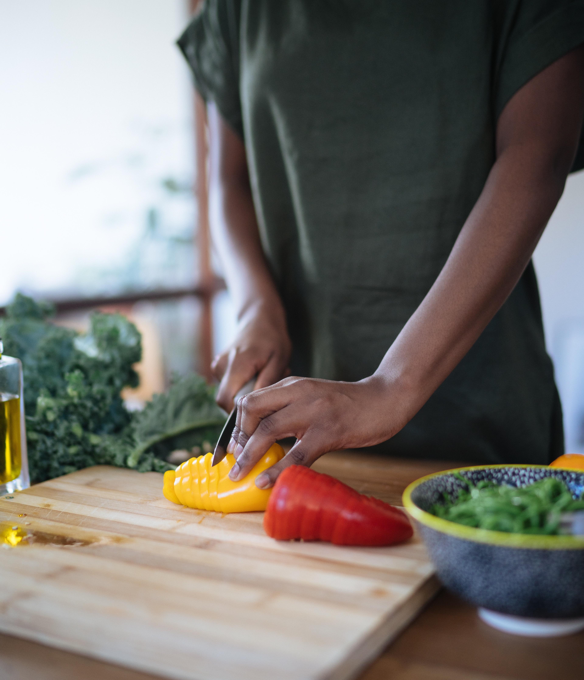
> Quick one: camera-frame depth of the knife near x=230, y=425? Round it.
approx. 83 centimetres
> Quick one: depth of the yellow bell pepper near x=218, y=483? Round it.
approx. 78 centimetres
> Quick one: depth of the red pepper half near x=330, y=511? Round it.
approx. 71 centimetres
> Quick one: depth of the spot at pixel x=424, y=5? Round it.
approx. 92 centimetres
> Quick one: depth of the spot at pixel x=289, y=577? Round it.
approx. 67 centimetres
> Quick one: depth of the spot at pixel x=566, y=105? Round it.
approx. 84 centimetres
